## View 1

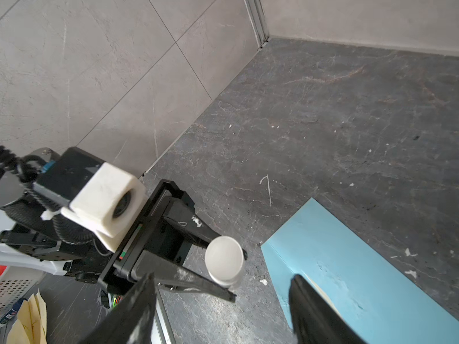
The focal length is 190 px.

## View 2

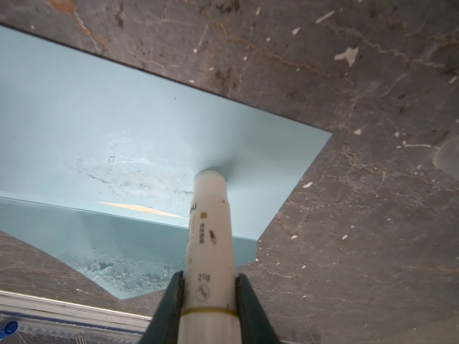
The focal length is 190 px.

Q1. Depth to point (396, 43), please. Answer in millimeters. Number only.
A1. 103

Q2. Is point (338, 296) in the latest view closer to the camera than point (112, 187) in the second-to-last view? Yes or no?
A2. No

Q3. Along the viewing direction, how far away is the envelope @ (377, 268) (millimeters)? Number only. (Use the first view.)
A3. 274

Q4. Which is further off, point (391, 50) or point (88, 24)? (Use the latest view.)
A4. point (391, 50)

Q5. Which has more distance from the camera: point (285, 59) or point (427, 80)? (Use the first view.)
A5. point (285, 59)

